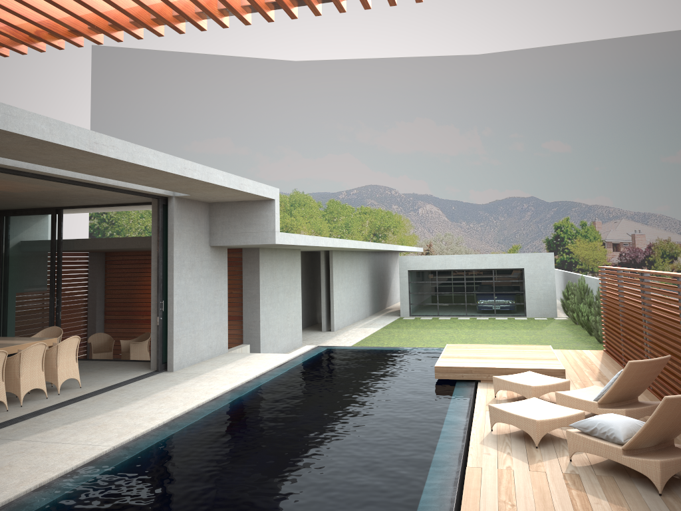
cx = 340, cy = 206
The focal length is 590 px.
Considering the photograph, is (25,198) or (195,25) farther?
(25,198)

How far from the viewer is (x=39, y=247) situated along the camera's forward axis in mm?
12777

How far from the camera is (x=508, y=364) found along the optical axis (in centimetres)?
951

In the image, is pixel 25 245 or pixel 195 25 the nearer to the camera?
pixel 195 25

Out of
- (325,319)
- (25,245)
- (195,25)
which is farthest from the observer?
(325,319)

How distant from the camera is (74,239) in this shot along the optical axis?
13.3 m

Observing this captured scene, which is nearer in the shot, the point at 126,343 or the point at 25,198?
the point at 25,198

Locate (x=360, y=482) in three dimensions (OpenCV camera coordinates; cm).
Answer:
(18, 249, 530)

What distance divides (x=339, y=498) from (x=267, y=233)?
24.8 feet

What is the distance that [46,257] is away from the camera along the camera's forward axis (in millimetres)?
12709

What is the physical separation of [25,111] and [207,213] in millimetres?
6796

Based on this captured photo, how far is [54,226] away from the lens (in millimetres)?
12698

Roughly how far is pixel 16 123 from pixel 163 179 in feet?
11.2

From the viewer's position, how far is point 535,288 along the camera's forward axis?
2559 cm

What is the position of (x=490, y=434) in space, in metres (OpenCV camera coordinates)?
(1.69, 2.57, 6.62)

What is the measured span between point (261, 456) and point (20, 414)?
3.95 meters

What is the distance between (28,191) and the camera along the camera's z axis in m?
10.0

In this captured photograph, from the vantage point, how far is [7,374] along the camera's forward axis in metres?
8.43

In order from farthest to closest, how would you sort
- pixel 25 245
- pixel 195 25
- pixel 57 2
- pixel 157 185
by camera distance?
pixel 25 245
pixel 157 185
pixel 195 25
pixel 57 2

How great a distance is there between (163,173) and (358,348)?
673 centimetres

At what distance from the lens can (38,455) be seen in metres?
6.25

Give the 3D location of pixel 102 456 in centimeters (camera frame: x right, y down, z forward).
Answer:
(-251, 263, 618)

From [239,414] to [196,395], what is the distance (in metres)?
1.43
